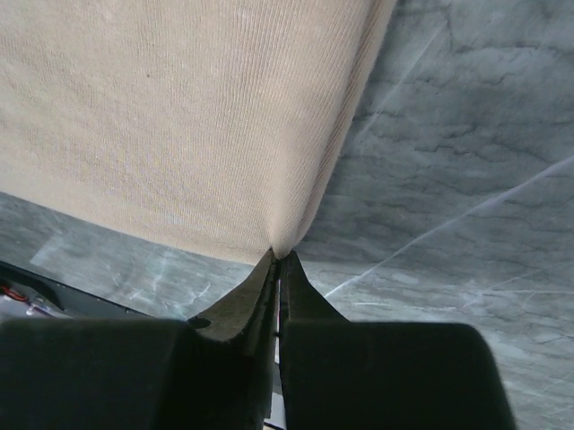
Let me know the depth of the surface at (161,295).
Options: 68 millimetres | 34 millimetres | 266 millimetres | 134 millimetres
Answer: 266 millimetres
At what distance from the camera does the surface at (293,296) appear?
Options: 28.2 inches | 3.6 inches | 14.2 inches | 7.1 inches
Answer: 3.6 inches
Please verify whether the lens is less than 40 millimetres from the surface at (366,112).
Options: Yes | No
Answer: No
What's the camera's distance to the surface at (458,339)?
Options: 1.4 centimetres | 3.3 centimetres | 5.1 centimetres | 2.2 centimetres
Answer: 3.3 centimetres
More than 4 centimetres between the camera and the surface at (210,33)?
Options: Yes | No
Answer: Yes
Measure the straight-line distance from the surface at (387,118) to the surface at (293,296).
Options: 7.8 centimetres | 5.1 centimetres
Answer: 5.1 centimetres
